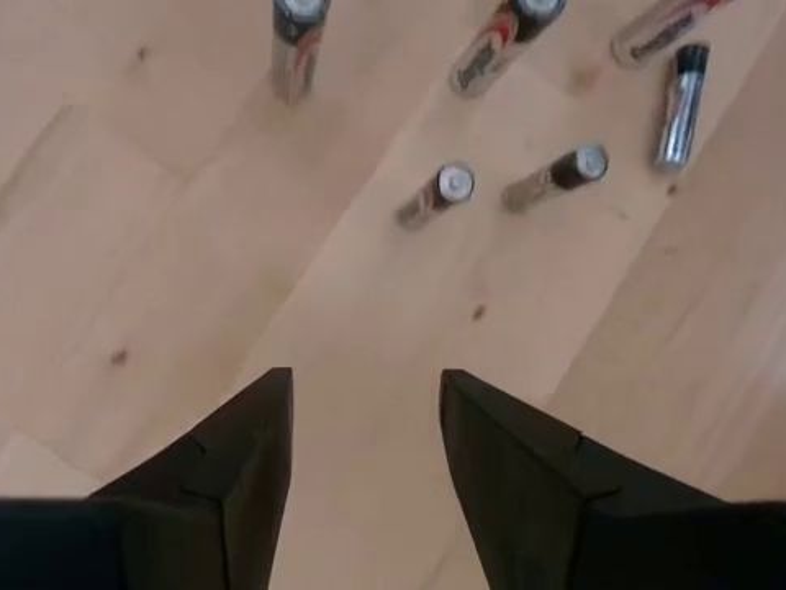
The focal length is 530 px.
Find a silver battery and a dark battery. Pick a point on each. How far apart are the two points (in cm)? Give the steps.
Silver battery: pixel (693, 54), depth: about 18.0 cm
Dark battery: pixel (577, 169), depth: about 13.9 cm
Difference in the image plane: about 7.7 cm
Depth difference = 18.0 - 13.9 = 4.1 cm
Total distance = sqrt(difference in the image plane^2 + depth difference^2) = sqrt(7.7^2 + 4.1^2) = 8.7 cm
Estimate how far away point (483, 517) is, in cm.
8.6
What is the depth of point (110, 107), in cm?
16.6
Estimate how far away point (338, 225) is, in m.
0.173
